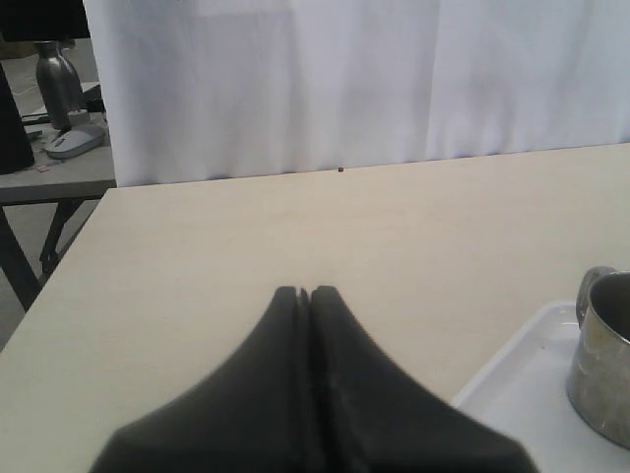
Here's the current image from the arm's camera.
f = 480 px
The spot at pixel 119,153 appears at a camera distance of 0.726 meters.
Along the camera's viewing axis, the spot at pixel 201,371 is 0.407 meters out.
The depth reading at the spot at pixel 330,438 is 0.064 meters.
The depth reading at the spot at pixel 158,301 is 0.494 meters.
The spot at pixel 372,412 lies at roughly 0.064 meters from the camera.
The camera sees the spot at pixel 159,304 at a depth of 0.488 meters.
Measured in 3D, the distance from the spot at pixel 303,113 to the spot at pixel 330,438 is 0.670 meters.
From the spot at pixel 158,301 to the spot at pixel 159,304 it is 0.008 meters.
